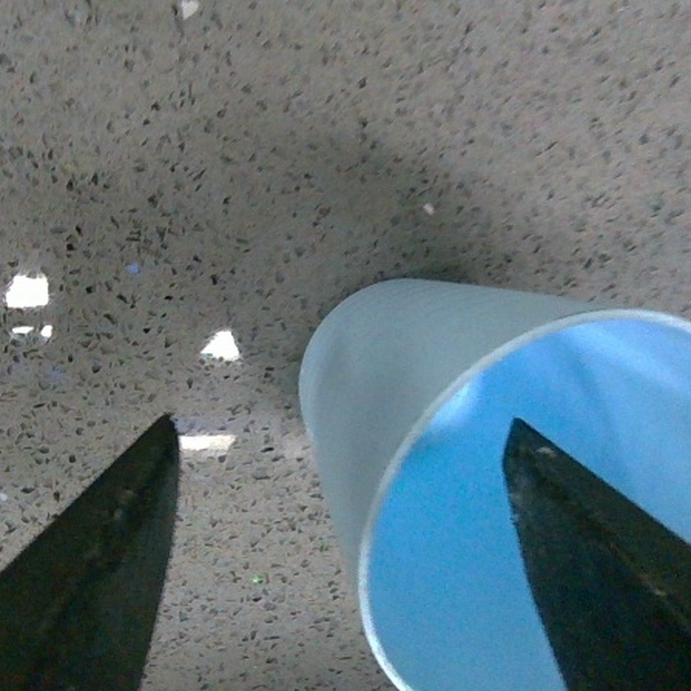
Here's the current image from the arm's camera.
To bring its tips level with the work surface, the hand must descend 7.0cm.
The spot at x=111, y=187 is 0.0cm above the work surface.
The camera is 16.1cm above the work surface.
